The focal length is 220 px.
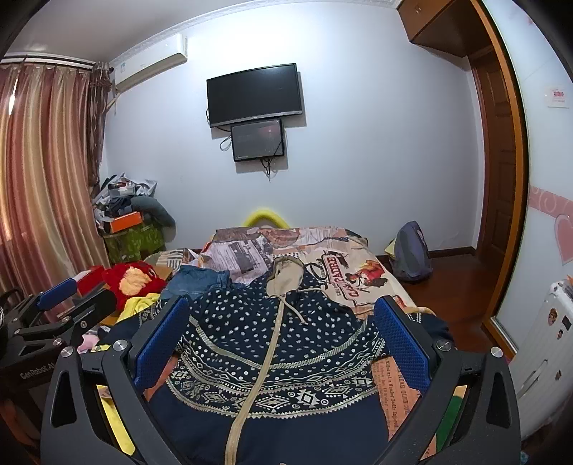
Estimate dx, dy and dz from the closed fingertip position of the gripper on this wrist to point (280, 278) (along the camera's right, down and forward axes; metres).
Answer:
(0.003, 0.095, 0.549)

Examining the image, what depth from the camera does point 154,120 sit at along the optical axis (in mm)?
1603

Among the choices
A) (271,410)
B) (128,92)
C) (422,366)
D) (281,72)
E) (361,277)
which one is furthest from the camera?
(128,92)

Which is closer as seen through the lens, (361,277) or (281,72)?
(361,277)

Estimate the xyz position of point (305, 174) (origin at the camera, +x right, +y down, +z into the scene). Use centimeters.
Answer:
(20.2, -48.8, 166.5)

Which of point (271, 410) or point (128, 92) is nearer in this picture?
point (271, 410)

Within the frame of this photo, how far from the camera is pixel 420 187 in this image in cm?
158.4

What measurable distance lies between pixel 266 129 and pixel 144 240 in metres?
1.342

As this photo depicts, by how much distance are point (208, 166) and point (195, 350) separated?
157.8 centimetres

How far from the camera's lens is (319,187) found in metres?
1.689

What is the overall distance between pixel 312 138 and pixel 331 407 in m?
1.665

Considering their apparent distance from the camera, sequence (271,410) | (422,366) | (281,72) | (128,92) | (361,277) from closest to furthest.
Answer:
(422,366) < (271,410) < (361,277) < (281,72) < (128,92)

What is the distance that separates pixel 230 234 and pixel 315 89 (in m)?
1.305

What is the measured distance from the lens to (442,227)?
1.669 m

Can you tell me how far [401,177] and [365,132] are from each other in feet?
1.555

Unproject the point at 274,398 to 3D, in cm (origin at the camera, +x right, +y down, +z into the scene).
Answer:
(-0.9, 25.1, 27.4)

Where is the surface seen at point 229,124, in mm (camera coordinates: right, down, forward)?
(-398, -892, 1565)

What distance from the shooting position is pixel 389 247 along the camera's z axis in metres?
1.676

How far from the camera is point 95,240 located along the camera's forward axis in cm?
143.2

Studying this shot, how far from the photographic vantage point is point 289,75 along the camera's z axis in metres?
1.341

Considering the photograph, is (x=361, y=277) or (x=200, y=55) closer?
(x=361, y=277)

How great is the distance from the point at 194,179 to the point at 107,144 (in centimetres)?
124.8

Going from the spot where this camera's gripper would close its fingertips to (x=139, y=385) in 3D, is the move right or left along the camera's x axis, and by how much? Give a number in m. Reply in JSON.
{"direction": "left", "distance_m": 0.057}

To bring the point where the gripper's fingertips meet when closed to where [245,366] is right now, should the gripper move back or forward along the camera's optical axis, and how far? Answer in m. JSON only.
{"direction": "forward", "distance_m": 0.244}

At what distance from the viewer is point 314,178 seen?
5.471 ft

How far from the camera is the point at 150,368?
0.070 metres

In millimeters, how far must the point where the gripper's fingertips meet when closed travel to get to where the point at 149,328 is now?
78
